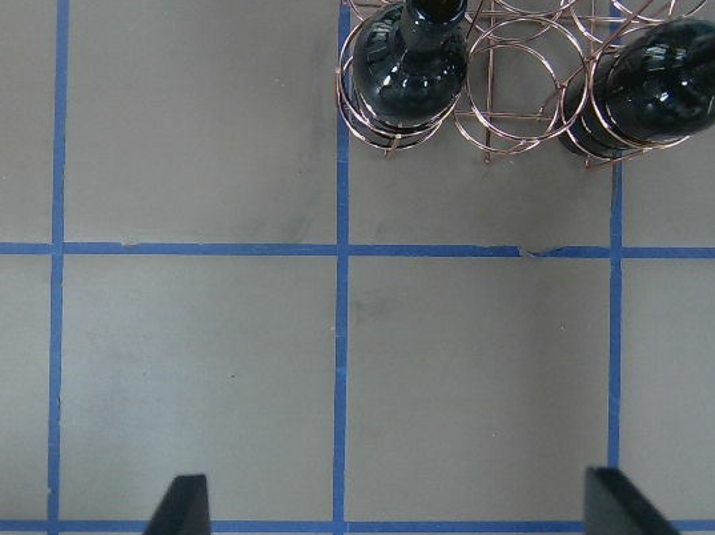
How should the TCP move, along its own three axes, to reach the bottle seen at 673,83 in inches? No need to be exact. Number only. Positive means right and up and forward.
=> (7, 6, 8)
